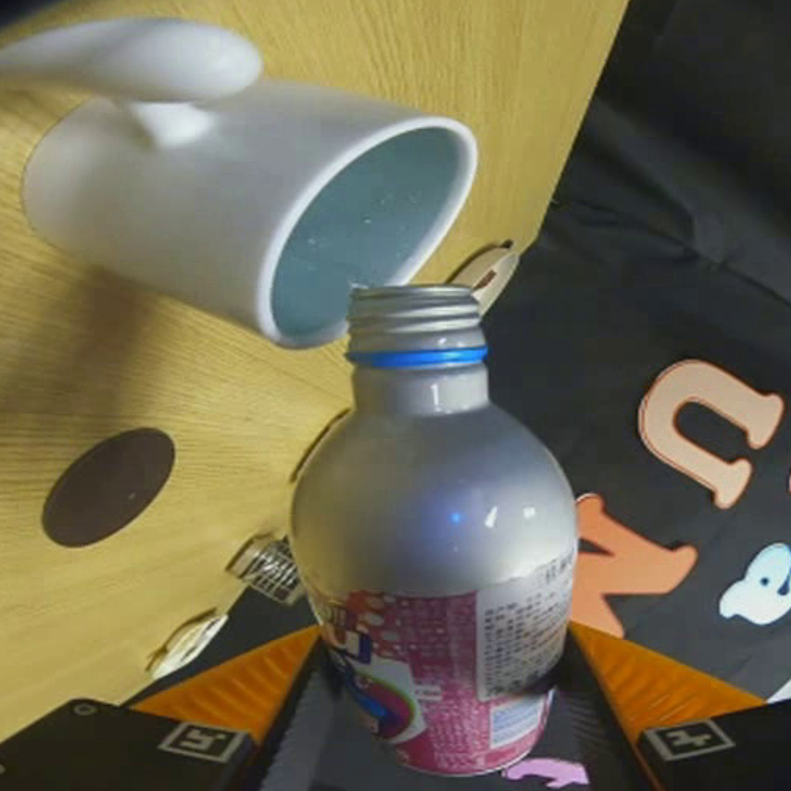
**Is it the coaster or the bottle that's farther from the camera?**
the coaster

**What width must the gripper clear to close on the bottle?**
0.062 metres

